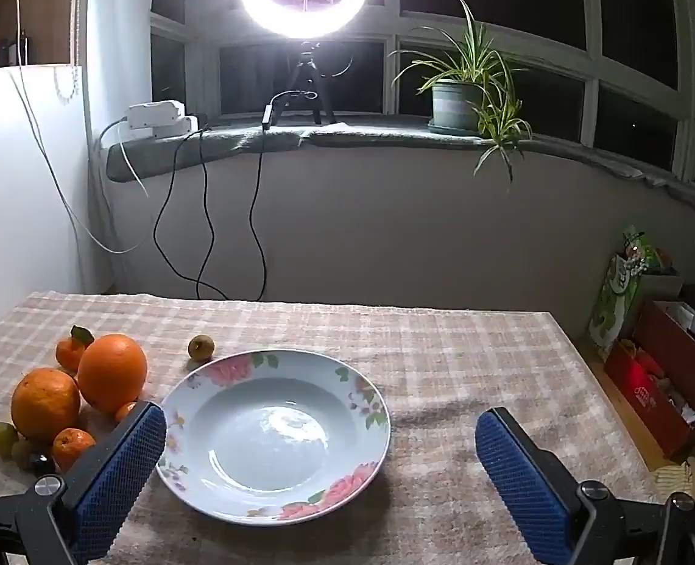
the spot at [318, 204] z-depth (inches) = 27.5
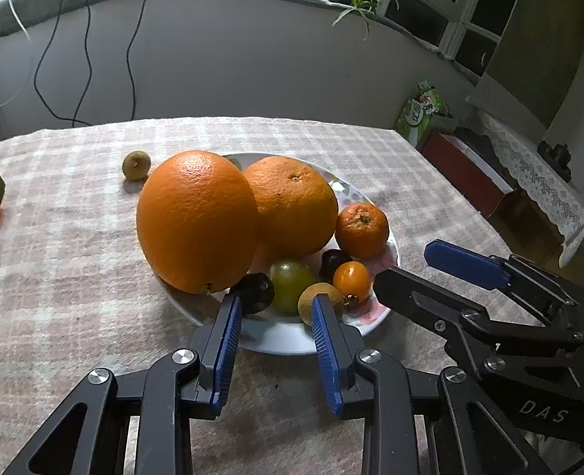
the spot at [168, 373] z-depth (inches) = 2.7
